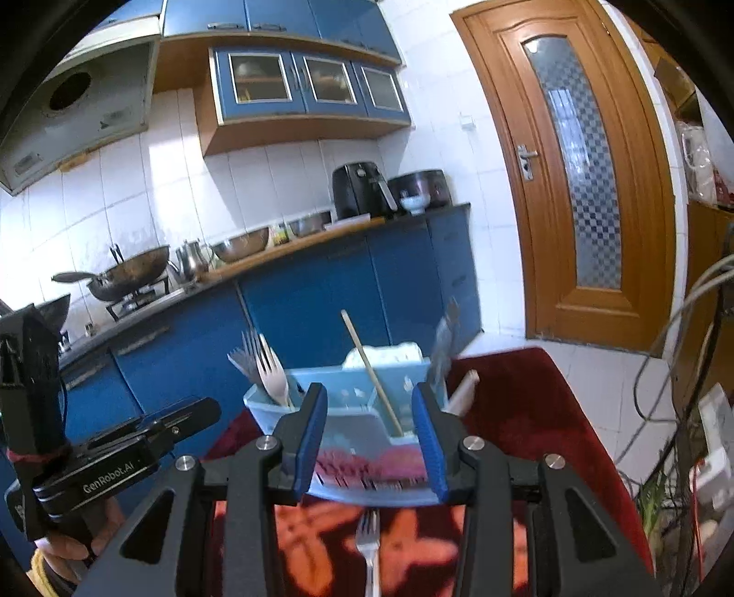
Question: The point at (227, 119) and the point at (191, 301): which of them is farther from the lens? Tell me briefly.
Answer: The more distant is the point at (227, 119).

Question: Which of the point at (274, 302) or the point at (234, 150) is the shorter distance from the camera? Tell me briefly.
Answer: The point at (274, 302) is nearer.

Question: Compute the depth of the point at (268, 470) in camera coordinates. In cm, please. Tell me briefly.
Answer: Maybe 7.1 cm.

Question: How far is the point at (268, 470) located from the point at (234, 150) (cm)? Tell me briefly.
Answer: 137.9 cm

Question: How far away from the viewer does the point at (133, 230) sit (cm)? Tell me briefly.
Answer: The camera is 78.1 cm from the point at (133, 230).

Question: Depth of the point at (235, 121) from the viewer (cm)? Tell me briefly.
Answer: 73.6 cm.

